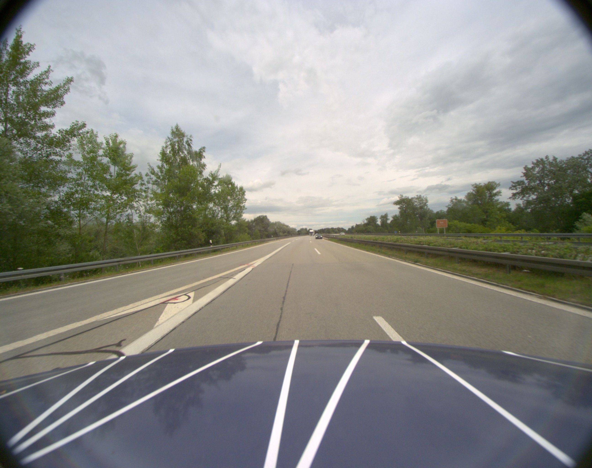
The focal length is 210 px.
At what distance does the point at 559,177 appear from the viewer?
41589mm

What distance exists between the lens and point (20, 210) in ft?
24.5

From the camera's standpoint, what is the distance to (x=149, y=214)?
665 inches

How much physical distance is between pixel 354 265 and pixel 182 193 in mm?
15516

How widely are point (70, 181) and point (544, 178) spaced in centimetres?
7146

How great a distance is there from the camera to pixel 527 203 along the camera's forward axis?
47.3 m

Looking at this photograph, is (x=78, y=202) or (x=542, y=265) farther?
(x=78, y=202)

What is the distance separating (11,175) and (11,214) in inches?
55.1

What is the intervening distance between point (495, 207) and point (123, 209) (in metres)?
91.4

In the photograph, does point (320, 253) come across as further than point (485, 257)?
Yes

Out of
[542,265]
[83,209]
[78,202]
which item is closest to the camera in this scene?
[542,265]

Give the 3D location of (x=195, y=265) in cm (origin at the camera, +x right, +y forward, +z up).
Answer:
(-606, 1236, -175)

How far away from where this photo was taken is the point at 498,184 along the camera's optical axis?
253ft

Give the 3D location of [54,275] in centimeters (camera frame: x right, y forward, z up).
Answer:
(-921, 788, -150)

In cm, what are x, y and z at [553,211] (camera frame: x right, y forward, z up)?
(5249, 4250, 499)

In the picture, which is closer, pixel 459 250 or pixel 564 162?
pixel 459 250

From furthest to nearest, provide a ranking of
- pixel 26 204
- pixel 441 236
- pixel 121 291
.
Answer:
1. pixel 441 236
2. pixel 26 204
3. pixel 121 291

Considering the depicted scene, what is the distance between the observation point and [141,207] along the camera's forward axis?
16.7m

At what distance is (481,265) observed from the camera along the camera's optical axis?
25.2ft

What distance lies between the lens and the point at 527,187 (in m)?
47.3

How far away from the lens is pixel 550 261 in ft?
16.7

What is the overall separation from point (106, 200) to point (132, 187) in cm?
215

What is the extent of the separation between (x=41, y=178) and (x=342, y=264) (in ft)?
45.4
